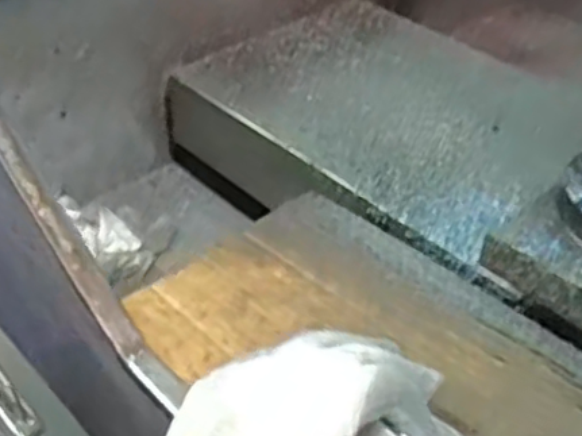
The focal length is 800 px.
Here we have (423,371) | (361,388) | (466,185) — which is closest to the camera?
(361,388)

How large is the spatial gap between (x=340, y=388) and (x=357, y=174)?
288 millimetres

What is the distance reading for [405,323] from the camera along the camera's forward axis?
484 millimetres

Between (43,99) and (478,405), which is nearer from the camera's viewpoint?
(478,405)

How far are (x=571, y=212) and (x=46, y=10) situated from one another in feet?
1.438

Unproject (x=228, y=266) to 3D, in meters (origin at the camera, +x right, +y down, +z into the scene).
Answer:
(-0.042, 0.032, 0.528)

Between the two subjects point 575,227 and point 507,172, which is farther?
point 507,172

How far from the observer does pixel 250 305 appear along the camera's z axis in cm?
49.9

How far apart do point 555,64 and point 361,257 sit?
646 mm

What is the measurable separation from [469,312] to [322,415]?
169 millimetres

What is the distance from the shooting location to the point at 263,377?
0.375 metres

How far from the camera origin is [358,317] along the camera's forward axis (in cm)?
49.1

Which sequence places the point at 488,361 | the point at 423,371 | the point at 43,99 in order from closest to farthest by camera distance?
the point at 423,371 < the point at 488,361 < the point at 43,99

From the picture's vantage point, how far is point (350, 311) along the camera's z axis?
496mm

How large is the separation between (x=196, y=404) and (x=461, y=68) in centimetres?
49.7

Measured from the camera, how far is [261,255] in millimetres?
538

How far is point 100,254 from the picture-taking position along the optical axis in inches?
25.70

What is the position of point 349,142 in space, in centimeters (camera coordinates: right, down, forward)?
(4.7, -6.2, 66.1)

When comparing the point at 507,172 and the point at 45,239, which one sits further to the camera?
the point at 507,172

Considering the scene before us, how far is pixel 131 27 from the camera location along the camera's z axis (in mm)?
716

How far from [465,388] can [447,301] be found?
6.9 cm

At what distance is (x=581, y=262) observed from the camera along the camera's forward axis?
471 millimetres

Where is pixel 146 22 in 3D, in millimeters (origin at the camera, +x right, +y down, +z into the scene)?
(-132, -178, 725)
